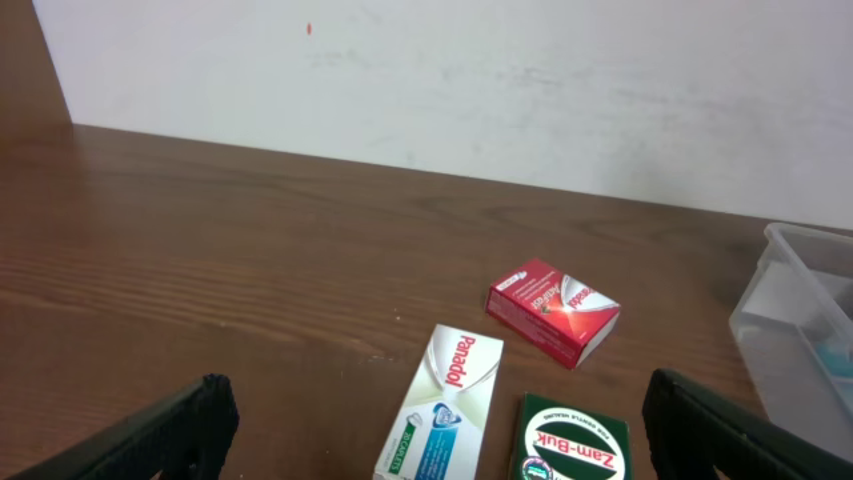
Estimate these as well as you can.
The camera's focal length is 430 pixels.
<question>If the small dark green cardboard box seen at (569,439) were slid straight up to the top edge of the photo, would it still be in the right half?</question>
<answer>Yes</answer>
<question>Nudging the small dark green cardboard box seen at (569,439) so it sits further from the image's vertical centre line means moving it which way, right or left?</question>
<answer>Right</answer>
